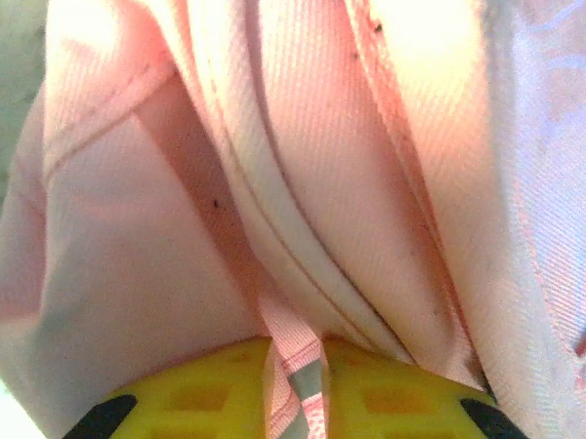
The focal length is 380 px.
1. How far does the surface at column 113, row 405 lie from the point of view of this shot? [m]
About 0.061 m from the camera.
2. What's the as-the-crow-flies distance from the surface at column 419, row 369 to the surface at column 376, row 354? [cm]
The distance is about 0.9 cm.
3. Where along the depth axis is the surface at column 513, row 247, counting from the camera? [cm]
7.0 cm from the camera.
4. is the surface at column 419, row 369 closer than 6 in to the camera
Yes.
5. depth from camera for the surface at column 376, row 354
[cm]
Estimated at 7.9 cm.
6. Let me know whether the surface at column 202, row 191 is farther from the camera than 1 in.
Yes.
